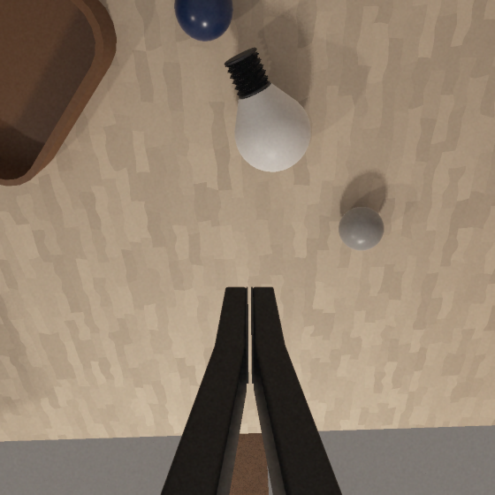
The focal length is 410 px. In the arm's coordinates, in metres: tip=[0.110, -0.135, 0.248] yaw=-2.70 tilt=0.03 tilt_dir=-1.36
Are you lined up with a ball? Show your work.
Ball: at (203, 18)
Where the gripper would land: (246, 148)
Gap right in the image ~ -0.027 m
Gap up in the image ~ 0.083 m
Image right, in the arm's axes = (cos(yaw), sin(yaw)) = (cos(-2.70), sin(-2.70)) = (-0.904, -0.427)
Image up, in the arm's axes = (-sin(yaw), cos(yaw)) = (0.427, -0.904)
Move = gap right * image right + gap up * image up = -0.027 * (-0.904, -0.427) + 0.083 * (0.427, -0.904) = (0.060, -0.064) m
Target = tip + move = (0.110, -0.135) + (0.060, -0.064) = (0.170, -0.199) m
Length of the move = sqrt(0.060**2 + (-0.064)**2) = 0.088 m
Lined up (within 0.02 m)? 0.088 >= 0.02, so no
